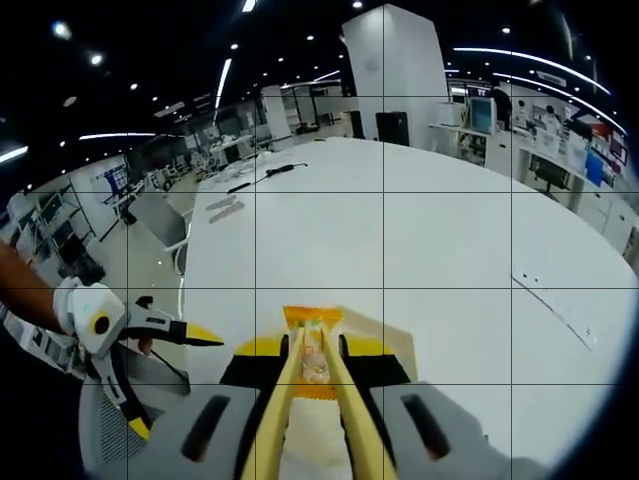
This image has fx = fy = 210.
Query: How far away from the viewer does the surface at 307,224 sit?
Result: 548 millimetres.
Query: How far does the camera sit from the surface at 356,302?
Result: 324 millimetres.
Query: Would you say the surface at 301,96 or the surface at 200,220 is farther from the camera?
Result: The surface at 301,96.
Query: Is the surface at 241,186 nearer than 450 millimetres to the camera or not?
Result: No.
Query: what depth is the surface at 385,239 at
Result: 436 millimetres.
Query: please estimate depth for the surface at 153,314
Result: 194 millimetres.
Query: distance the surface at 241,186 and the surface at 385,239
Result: 759 millimetres.
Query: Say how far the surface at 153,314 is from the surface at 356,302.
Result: 299 millimetres.
